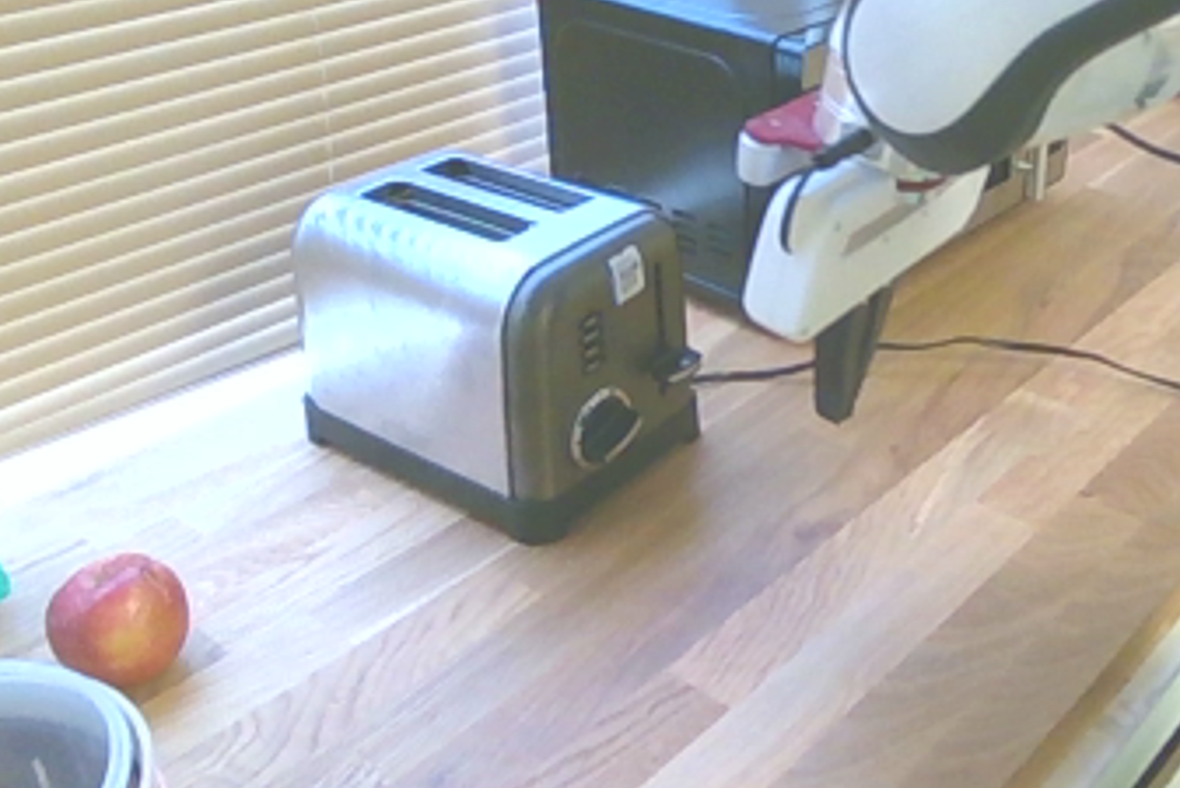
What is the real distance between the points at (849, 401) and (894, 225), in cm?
12.1
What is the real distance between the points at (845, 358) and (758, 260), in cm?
11.9
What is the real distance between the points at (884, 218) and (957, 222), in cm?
10.1
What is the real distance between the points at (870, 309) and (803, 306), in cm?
10.2
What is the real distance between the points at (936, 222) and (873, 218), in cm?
8.2
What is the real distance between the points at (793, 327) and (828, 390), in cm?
12.5
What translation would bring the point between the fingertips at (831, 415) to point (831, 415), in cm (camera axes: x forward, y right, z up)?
-1.0, 0.0, 0.1
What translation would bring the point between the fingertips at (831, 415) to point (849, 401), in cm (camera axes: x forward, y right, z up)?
-1.6, 0.9, 0.9
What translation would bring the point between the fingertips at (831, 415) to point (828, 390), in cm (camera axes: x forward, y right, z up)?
-1.9, -0.3, 1.5
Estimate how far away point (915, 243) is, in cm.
77.0
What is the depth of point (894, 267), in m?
0.758
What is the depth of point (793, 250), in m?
0.673
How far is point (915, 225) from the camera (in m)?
0.760
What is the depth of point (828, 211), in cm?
66.6
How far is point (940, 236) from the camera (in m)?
0.798
